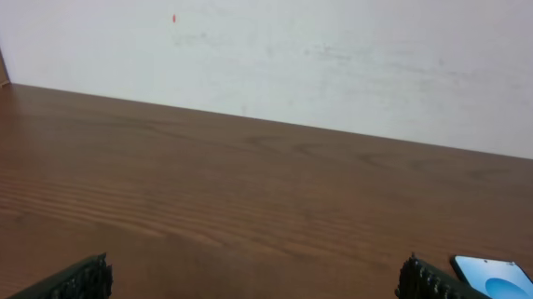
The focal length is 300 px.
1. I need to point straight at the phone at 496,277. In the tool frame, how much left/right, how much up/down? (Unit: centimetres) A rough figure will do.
25 centimeters to the right, 17 centimeters down
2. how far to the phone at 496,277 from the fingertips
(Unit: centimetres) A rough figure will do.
35 centimeters
